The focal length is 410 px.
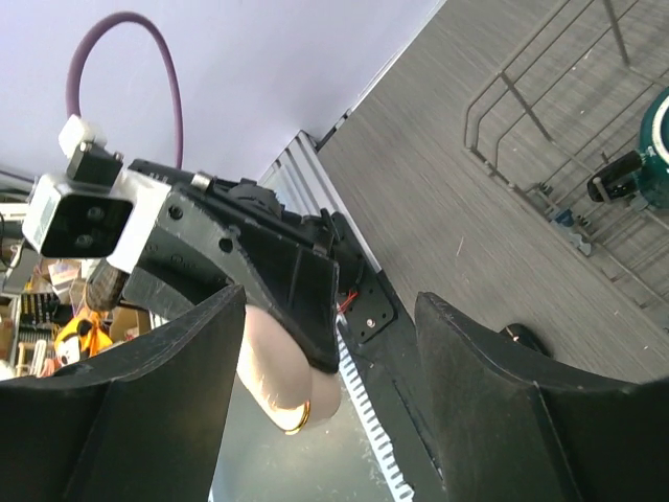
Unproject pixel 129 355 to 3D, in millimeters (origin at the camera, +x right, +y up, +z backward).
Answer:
(-43, -22, -84)

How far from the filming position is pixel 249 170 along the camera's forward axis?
2.549ft

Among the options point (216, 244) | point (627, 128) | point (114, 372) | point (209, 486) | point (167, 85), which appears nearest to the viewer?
point (114, 372)

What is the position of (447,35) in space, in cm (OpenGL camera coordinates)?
(15.7, 30.2, -56.8)

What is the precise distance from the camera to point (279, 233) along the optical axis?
0.789 feet

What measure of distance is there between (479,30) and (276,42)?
29.3cm

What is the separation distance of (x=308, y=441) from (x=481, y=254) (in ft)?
1.113

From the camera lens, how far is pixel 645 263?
1.150 feet

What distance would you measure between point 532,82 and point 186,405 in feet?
1.668

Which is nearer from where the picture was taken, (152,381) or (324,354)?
(152,381)

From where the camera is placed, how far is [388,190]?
0.573 meters

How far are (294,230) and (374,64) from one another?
55.7 cm

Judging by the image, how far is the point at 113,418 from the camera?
0.063 m

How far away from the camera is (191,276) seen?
0.761 feet

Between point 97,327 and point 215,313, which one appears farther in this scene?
point 97,327

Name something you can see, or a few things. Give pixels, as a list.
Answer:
- black case [520,336]

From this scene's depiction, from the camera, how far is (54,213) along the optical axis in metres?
0.200

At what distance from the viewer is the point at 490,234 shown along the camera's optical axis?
1.496ft
